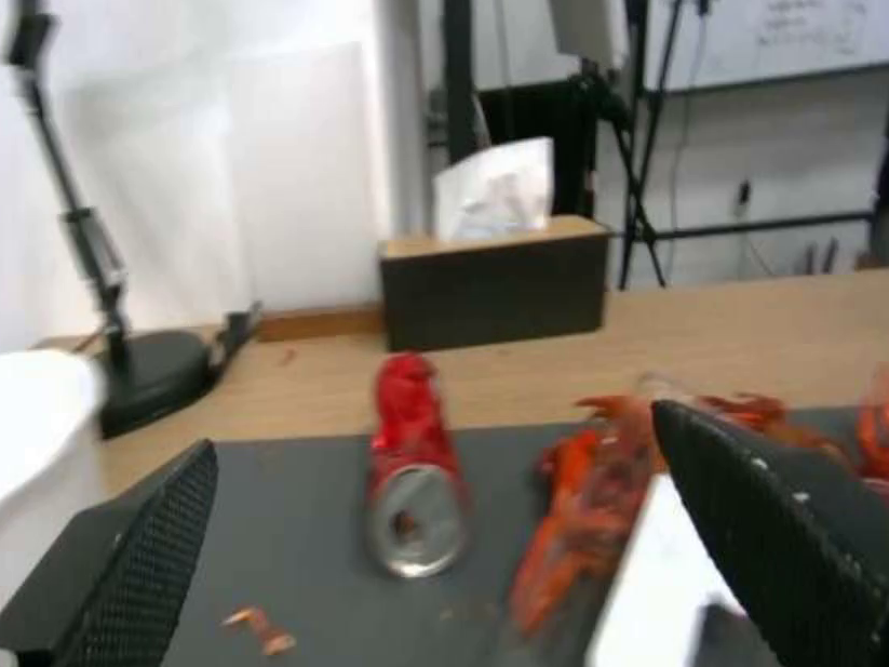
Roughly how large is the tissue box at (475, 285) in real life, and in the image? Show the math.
Actual span ≈ 22.0 cm
Edges: (383, 297), (605, 270)
Span in pixels = sqrt((605 - 383)^2 + (297 - 270)^2) = 224 px
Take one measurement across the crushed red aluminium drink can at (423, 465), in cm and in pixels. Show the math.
Actual span ≈ 5.1 cm
Edges: (372, 465), (458, 465)
Span in pixels = 458 - 372 = 86 px
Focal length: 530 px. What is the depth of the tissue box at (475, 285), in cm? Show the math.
Distance from the camera = focal length * actual span / span in pixels = 530 * 22.0 / 224 = 52.1 cm
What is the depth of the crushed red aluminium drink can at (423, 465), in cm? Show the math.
Distance from the camera = focal length * actual span / span in pixels = 530 * 5.1 / 86 = 31.4 cm
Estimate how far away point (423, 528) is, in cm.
30.1
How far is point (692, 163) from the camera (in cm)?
239.6
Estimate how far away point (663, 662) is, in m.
0.213
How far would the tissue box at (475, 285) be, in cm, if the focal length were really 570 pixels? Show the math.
Distance from the camera = focal length * actual span / span in pixels = 570 * 22.0 / 224 = 56.0 cm
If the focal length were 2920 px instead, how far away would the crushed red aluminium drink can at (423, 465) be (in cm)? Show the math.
Distance from the camera = focal length * actual span / span in pixels = 2920 * 5.1 / 86 = 173.2 cm
